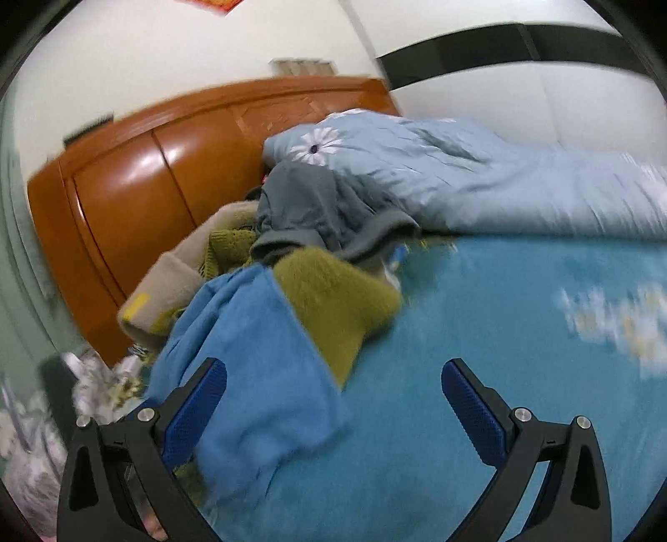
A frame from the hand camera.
Prompt: Determine whether the surface at <541, 229> or the surface at <445, 108> is closer to the camera.
Response: the surface at <541, 229>

Prompt: Determine whether the surface at <272, 77> or the surface at <373, 95> is closer to the camera.
Response: the surface at <272, 77>

Prompt: Determine whether the surface at <370, 150> or the surface at <237, 290> is closer to the camera.
Response: the surface at <237, 290>

Prompt: Find the distance between the surface at <237, 290> and the surface at <541, 229>. Use millimeters.
Response: ~473 mm

